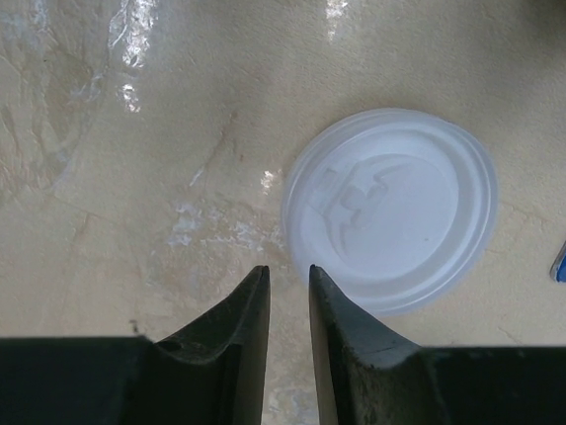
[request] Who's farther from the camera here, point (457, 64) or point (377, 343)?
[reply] Point (457, 64).
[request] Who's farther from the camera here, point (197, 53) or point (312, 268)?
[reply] Point (197, 53).
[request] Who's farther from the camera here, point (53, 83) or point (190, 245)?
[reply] Point (190, 245).
